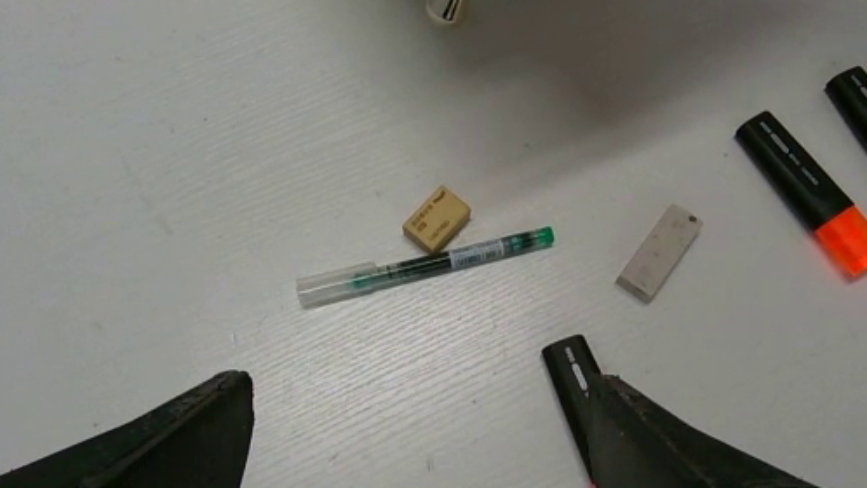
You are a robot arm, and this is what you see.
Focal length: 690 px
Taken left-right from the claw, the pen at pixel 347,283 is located 4.6 cm left.
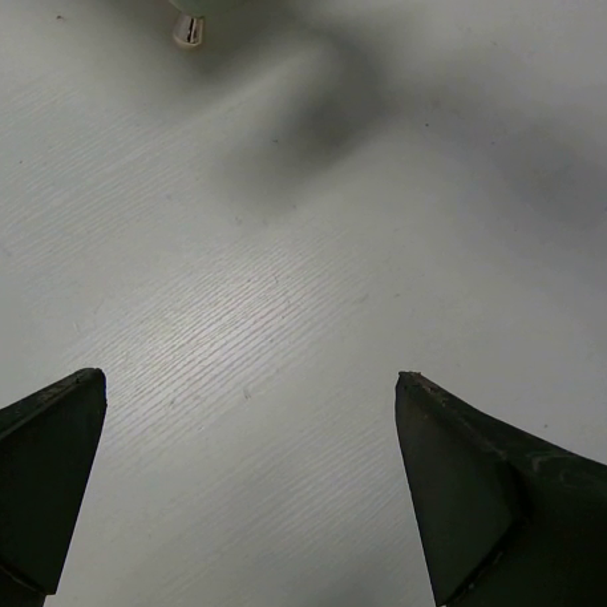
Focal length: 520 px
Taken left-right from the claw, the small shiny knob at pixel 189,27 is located 5.4 cm left.
